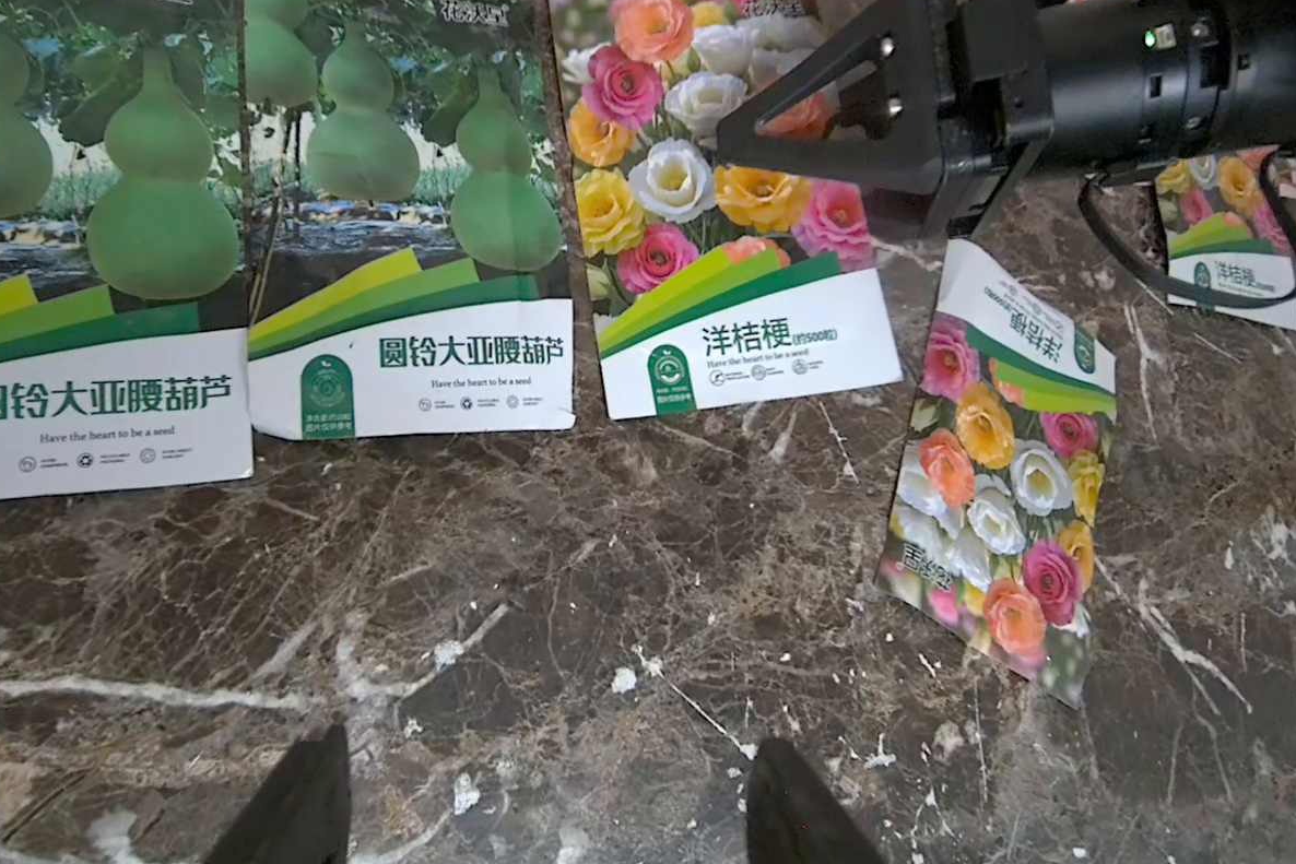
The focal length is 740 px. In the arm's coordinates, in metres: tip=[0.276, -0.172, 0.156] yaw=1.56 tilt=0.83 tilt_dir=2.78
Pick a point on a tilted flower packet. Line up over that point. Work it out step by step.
Tilted flower packet: pixel (998, 484)
Going straight down, the gripper lands at: (371, 681)
Gap right in the image ≈ 0.274 m
Gap up in the image ≈ 0.070 m
Image right, in the arm's axes = (cos(yaw), sin(yaw)) = (cos(1.56), sin(1.56)) = (0.011, 1.000)
Image up, in the arm's axes = (-sin(yaw), cos(yaw)) = (-1.000, 0.011)
Move = gap right · image right + gap up · image up = 0.274 · (0.011, 1.000) + 0.070 · (-1.000, 0.011) = (-0.067, 0.275) m
New position = tip + move = (0.276, -0.172) + (-0.067, 0.275) = (0.209, 0.103) m
Length of the move = √((-0.067)² + 0.275²) = 0.283 m
Lined up before the move (within 0.02 m)? 0.283 ≥ 0.02, so no
